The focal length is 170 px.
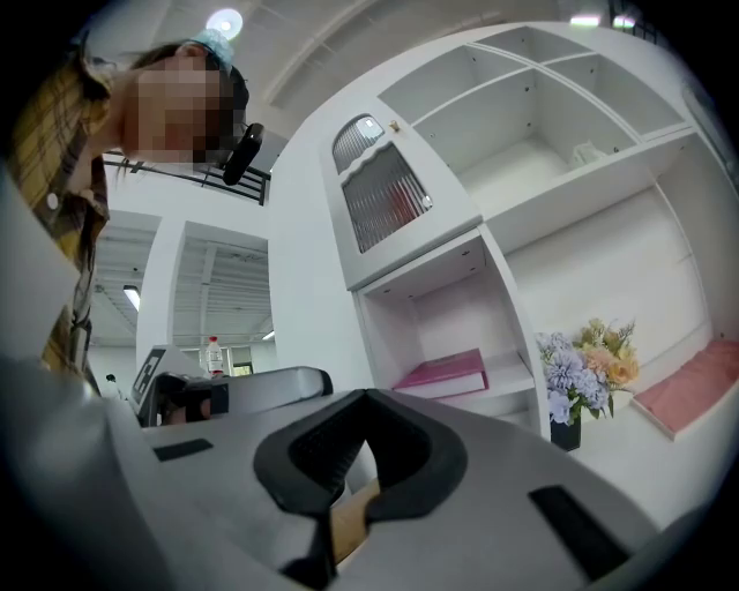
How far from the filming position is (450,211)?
24.8 centimetres

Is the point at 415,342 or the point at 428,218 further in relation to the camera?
the point at 415,342

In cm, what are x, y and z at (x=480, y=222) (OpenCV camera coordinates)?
(17.3, -11.8, 23.1)

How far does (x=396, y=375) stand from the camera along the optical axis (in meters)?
0.365

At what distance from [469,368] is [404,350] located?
0.192 metres

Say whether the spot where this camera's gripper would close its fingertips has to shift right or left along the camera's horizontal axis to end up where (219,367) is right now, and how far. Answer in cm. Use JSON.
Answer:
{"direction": "left", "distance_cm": 55.4}

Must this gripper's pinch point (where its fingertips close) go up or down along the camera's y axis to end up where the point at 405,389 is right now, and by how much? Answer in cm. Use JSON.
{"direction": "down", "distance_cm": 11.1}

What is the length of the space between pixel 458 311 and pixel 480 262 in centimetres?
15.7

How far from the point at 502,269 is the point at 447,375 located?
0.616ft

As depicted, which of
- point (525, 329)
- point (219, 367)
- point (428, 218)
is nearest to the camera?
point (525, 329)

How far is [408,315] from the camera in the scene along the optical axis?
507 mm

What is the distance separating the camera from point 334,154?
474 millimetres

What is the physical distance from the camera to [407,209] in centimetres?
31.2

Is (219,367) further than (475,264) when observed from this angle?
Yes

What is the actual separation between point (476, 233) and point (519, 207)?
84mm

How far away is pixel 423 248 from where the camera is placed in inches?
11.14

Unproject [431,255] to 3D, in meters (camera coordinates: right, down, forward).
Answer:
(0.106, -0.073, 0.284)

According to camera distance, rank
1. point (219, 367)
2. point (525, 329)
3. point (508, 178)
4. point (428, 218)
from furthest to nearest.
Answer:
point (219, 367), point (508, 178), point (428, 218), point (525, 329)

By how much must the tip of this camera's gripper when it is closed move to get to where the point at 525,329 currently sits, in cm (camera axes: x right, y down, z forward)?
(22.1, -1.0, 8.3)

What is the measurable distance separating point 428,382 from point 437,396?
2.6cm

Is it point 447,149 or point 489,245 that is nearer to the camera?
point 489,245

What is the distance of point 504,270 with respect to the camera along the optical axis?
21.3cm

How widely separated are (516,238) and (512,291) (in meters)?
0.200

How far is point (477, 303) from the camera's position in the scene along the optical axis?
432 millimetres

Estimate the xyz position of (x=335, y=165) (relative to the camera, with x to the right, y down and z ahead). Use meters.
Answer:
(-0.104, -0.407, 0.455)

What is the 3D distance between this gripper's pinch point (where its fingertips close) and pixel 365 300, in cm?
27.1

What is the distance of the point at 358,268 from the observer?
364 millimetres
